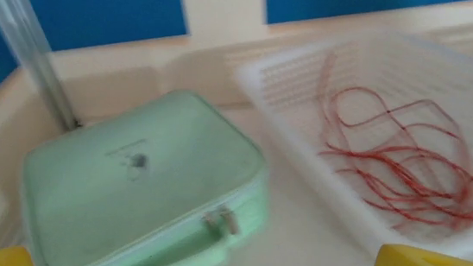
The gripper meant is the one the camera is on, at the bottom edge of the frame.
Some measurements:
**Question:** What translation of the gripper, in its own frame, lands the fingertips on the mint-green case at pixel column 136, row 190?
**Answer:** Left 6.7 centimetres, down 13.2 centimetres, forward 22.7 centimetres

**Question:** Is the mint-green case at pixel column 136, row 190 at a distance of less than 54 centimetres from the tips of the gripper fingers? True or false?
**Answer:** True

